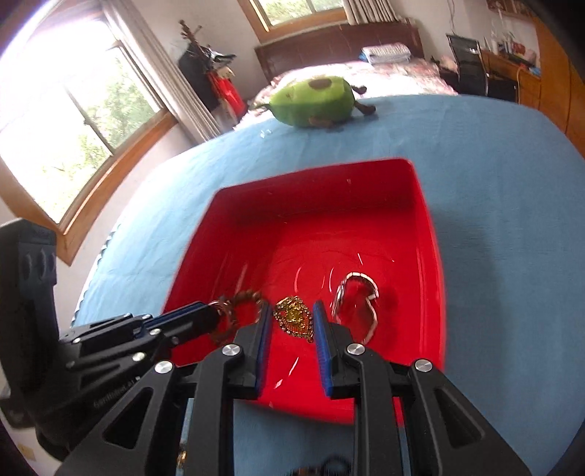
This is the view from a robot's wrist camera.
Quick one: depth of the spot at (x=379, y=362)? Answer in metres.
Around 0.067 m.
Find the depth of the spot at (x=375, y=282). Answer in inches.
About 8.3 in from the camera.
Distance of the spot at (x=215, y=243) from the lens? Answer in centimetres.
Roughly 28.8 cm.
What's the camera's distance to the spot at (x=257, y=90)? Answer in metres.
That's 2.171 m.
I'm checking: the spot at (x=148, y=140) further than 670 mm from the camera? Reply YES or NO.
YES
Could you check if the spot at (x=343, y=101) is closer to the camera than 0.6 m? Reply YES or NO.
YES
